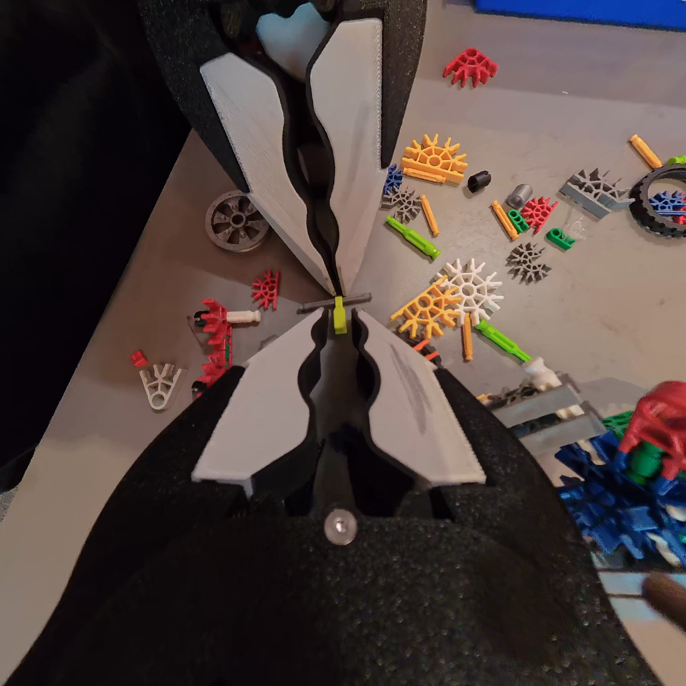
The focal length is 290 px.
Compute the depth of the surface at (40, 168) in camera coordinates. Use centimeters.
approx. 13.1 centimeters
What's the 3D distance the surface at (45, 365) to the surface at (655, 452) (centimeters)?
approx. 24.5 centimeters
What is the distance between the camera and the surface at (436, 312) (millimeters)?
approx. 149 millimeters
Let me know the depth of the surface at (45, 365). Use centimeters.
approx. 15.3 centimeters
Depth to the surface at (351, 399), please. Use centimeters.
approx. 15.3 centimeters
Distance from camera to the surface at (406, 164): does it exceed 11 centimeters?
yes
